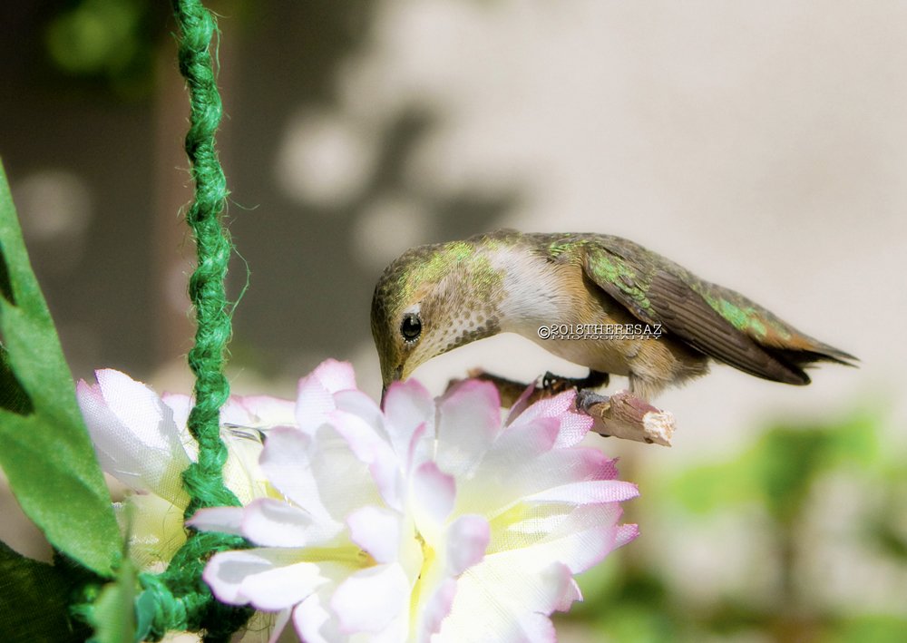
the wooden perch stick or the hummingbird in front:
the wooden perch stick
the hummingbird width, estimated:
0.9 inches
